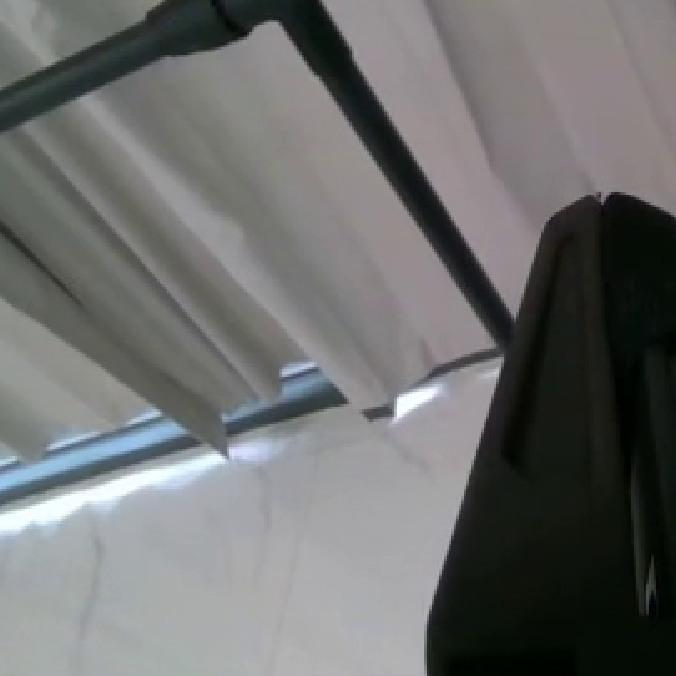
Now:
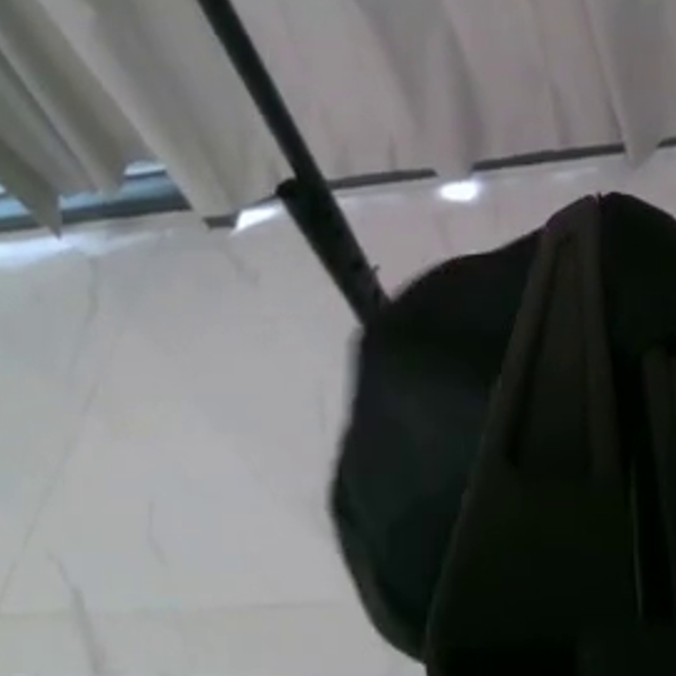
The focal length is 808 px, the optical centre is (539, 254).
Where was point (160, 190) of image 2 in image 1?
[315, 388]
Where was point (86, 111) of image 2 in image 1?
[238, 323]
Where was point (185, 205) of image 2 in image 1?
[342, 400]
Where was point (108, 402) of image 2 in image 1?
[300, 625]
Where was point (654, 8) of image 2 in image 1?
out of view
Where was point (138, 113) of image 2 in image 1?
[291, 319]
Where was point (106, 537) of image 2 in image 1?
out of view
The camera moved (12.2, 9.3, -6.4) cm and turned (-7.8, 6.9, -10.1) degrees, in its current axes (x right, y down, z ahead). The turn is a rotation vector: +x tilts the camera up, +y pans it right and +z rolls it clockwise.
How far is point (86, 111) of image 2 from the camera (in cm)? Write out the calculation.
In image 1: (238, 323)
Lens distortion: too large to triangulate
Estimated depth ≈ 168.9 cm
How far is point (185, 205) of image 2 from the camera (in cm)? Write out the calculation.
In image 1: (342, 400)
Lens distortion: small
Without the rotation = (342, 400) rotated by (7.8, -6.9, 10.1) degrees = (225, 246)
Parallax in y = 246 − 205 = 41 px
Pixels from centre = 246 − 254 = -8 px
Depth = (focal length × move down − pixels from centre × move ahead) / parallax = (808 × 9.3 − (-8) × (-6.4)) / 41 = (7514.4 − 51.2) / 41 = 7463.2 / 41 = 182.0 cm
